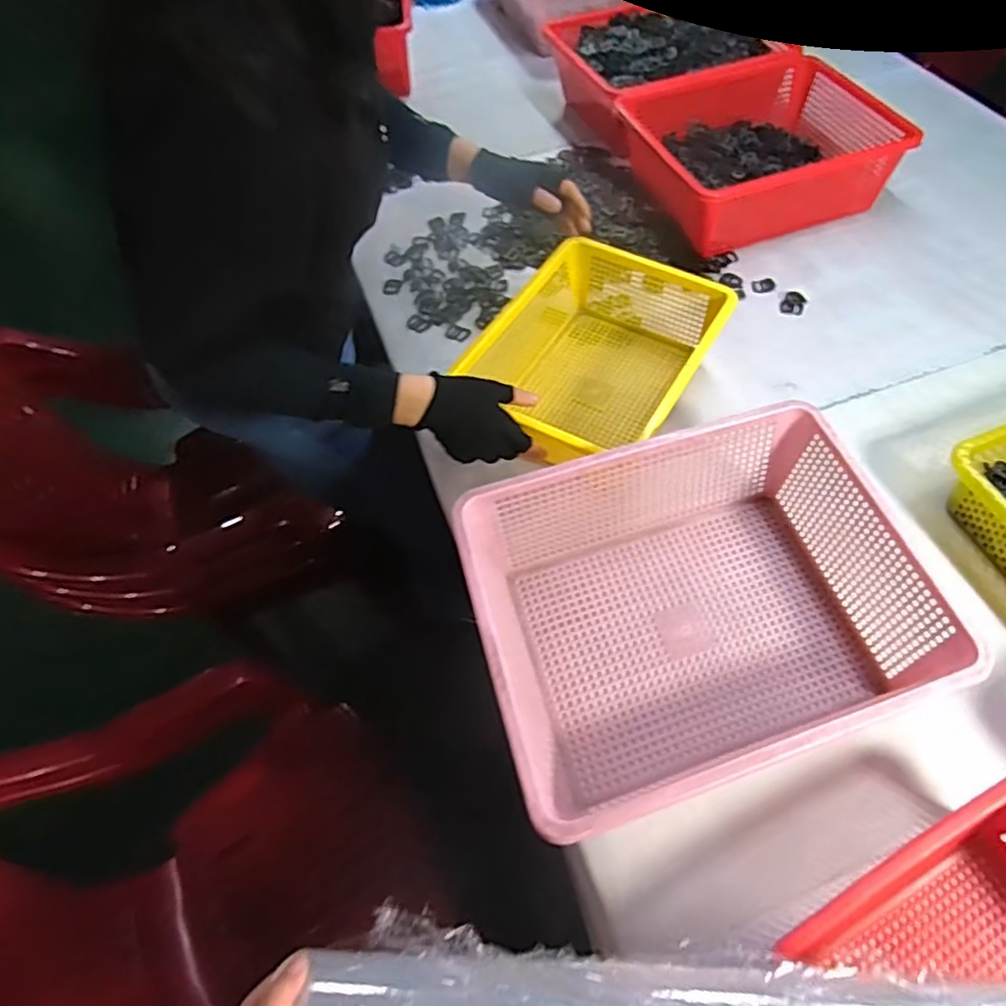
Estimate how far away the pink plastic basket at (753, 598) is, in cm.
59.5
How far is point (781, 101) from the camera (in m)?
0.963
